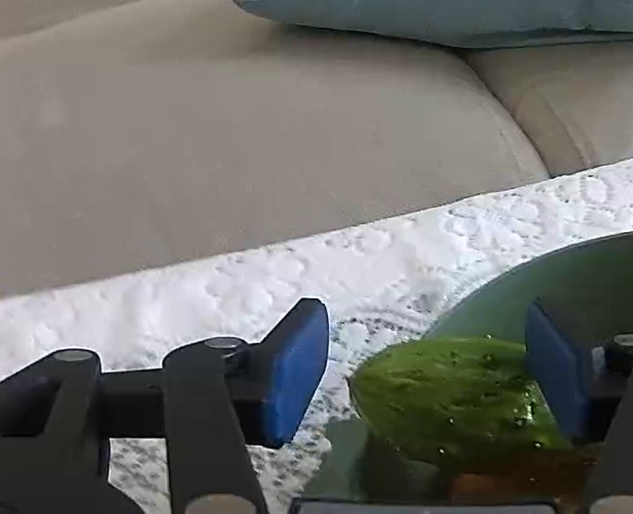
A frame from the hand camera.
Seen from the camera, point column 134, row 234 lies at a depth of 448 mm.
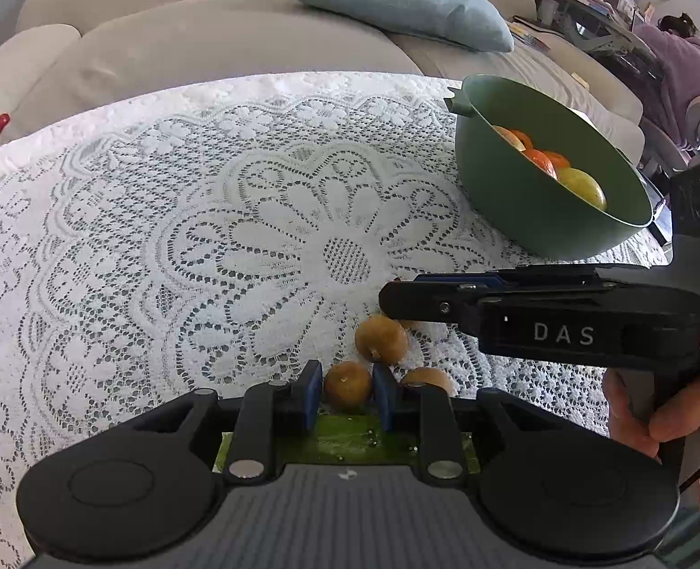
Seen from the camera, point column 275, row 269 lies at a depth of 200 mm.
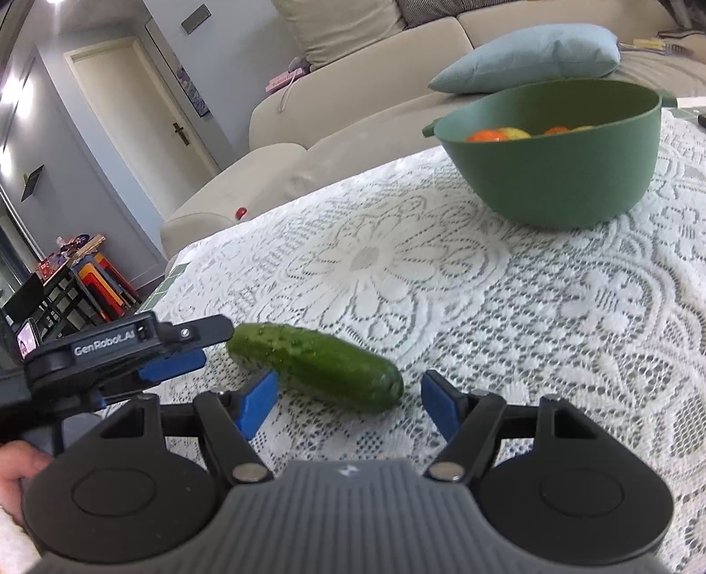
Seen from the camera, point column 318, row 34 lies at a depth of 1063 mm.
